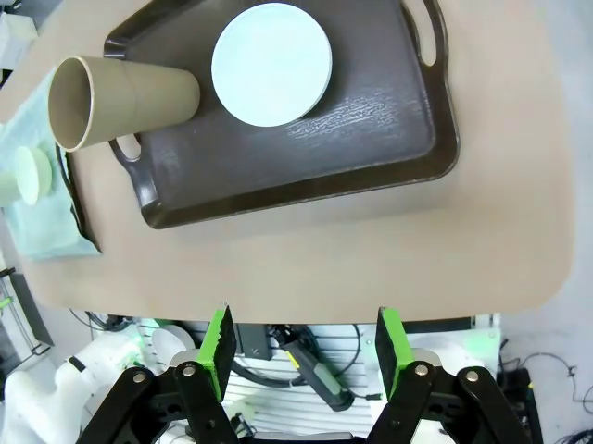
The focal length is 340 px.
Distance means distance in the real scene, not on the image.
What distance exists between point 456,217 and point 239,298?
0.290 m

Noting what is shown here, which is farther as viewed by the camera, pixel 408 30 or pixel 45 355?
pixel 45 355

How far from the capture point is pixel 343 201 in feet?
1.144

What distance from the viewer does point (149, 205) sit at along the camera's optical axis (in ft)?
1.408

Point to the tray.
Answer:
(371,177)

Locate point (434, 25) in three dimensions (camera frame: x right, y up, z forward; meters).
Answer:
(0.116, 0.173, 0.233)

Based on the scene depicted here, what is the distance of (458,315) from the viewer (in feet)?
1.118

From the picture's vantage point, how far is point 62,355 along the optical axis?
2.924m

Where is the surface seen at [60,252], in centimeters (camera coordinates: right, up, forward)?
(-48.6, -4.8, 57.2)

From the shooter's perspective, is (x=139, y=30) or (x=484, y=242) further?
(x=139, y=30)

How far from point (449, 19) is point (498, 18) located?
0.050 metres

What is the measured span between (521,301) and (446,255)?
0.107 metres

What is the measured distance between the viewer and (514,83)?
0.816ft

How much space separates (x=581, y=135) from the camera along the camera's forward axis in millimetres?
881

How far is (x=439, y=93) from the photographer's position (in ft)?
0.872

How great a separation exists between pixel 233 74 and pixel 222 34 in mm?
42

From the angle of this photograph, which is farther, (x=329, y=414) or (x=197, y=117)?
(x=329, y=414)

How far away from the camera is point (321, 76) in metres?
0.257
